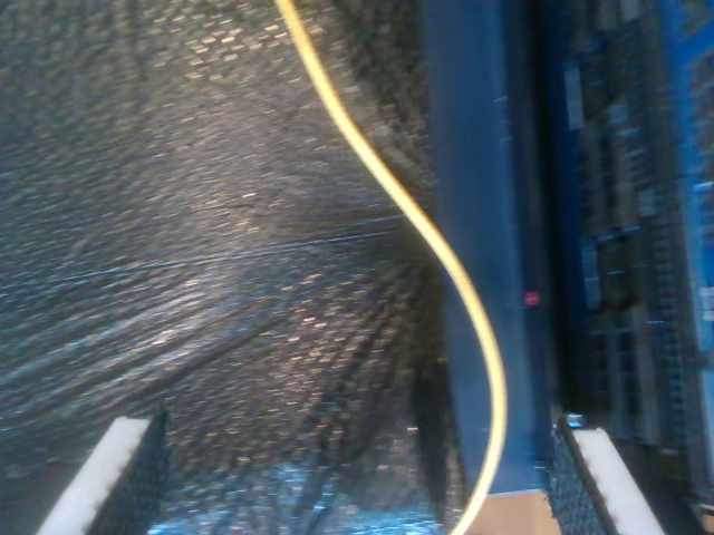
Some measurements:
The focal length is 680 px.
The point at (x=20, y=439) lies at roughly 17.4 in from the camera.
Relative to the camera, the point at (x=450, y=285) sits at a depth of 19.7 in.
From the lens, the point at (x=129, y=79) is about 18.8 in away.
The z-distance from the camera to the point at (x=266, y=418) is 18.2 in.
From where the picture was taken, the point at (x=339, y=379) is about 18.6 in away.
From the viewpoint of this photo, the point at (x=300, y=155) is 19.4 in away.
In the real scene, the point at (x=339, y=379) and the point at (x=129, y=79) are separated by 10.1 in, point to point.
